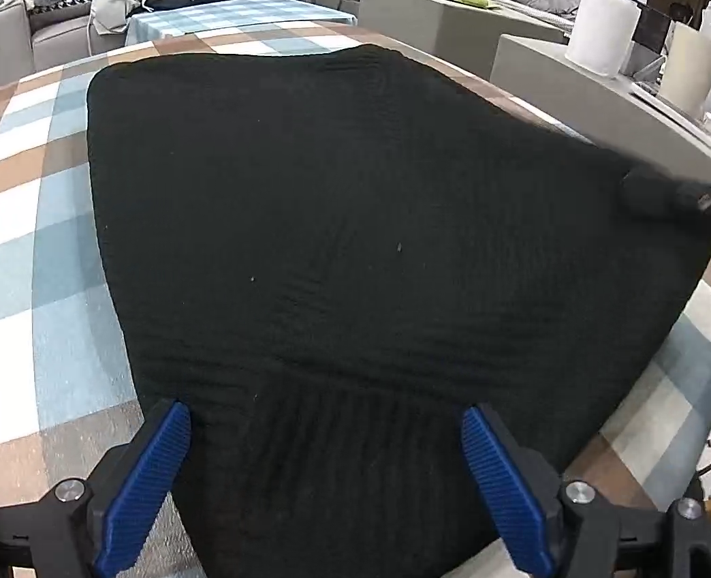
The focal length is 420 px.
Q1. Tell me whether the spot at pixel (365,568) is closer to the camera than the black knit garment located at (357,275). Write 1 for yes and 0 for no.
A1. 1

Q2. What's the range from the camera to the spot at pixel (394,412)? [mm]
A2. 139 millimeters

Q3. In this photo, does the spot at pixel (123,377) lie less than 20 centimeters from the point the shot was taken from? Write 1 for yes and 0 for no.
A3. 1

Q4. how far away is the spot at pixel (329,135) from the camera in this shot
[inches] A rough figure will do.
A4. 10 inches

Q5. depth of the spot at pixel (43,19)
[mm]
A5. 1131 millimeters

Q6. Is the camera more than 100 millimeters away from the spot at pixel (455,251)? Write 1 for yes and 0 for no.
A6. 1

